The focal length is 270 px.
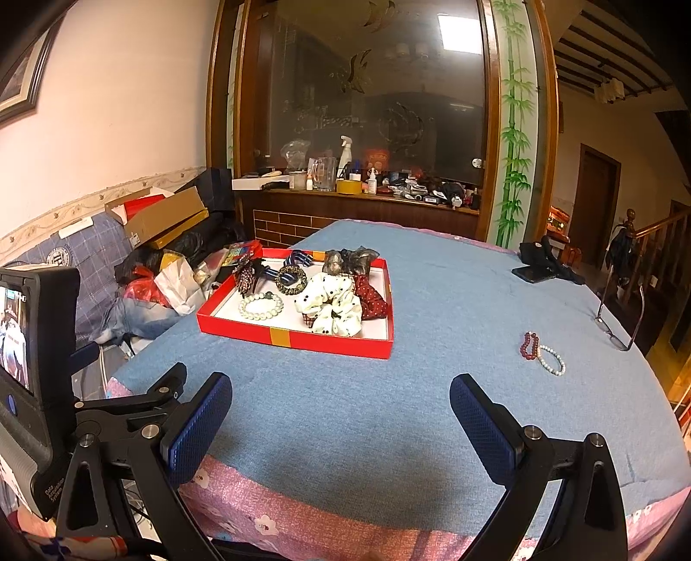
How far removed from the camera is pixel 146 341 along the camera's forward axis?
766 millimetres

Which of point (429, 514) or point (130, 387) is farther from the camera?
point (130, 387)

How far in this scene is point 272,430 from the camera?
0.22m

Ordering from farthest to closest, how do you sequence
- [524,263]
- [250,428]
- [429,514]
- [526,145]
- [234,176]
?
[234,176]
[526,145]
[524,263]
[250,428]
[429,514]

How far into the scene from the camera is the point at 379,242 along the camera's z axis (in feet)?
2.35

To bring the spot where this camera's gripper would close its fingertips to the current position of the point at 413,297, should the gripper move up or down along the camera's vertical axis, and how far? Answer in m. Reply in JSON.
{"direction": "up", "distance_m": 0.038}

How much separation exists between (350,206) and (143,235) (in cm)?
87.8

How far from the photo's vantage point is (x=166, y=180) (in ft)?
4.16

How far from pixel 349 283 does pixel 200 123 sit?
1.82 metres

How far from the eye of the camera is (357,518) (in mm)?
151

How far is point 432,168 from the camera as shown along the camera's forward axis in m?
1.00

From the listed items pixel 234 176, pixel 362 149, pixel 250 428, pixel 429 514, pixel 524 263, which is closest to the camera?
pixel 429 514

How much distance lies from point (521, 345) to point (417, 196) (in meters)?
0.76

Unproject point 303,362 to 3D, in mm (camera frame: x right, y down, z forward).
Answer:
(-45, 77, 309)

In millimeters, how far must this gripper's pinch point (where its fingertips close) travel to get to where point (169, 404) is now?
111

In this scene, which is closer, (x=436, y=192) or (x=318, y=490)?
(x=318, y=490)

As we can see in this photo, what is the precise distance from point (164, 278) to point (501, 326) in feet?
3.30

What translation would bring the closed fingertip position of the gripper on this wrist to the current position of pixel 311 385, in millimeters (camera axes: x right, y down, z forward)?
(-33, 59, 151)

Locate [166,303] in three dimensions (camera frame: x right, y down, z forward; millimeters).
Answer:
(-649, 17, 840)

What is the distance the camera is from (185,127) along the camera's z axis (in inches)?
48.70

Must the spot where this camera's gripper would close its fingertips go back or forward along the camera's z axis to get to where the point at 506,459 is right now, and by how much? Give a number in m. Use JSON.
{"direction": "back", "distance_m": 0.071}

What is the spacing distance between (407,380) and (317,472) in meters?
0.15

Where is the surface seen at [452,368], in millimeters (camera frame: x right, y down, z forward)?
(140, 88, 305)

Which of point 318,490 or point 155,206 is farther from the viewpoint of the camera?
point 155,206

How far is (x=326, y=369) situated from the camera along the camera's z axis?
0.991 ft

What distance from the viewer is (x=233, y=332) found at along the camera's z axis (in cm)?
32.9

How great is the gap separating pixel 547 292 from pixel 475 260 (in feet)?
0.72
